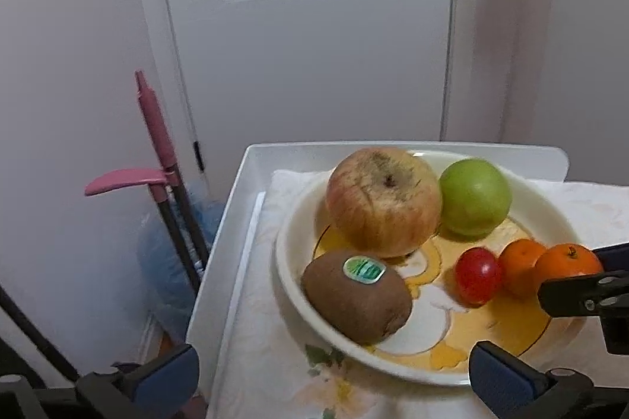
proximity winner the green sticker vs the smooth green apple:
The green sticker
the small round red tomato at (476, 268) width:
2.8 centimetres
